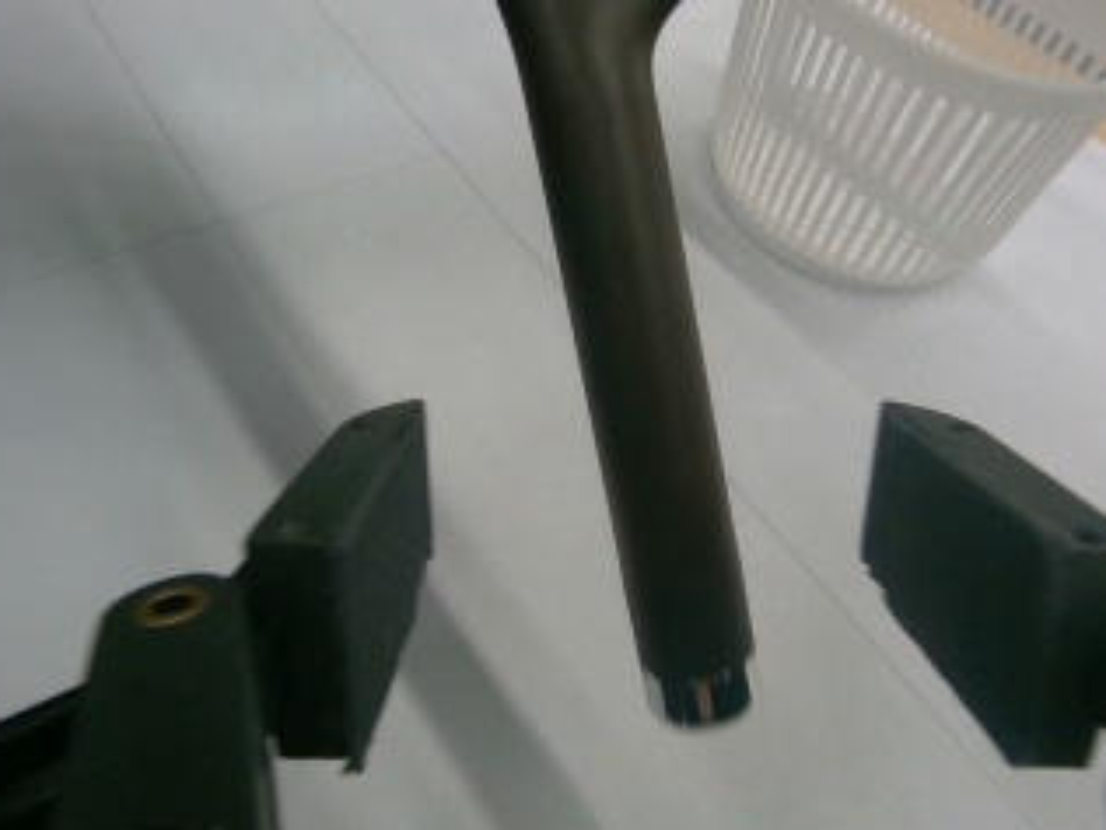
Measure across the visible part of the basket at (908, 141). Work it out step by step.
Actual size ~ 13.0 cm
Opposite edges: (712, 145), (1079, 145)
Apparent size = 1079 - 712 = 367 px
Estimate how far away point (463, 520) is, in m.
0.221
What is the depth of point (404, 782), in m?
0.180
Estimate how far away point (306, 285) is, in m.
0.264
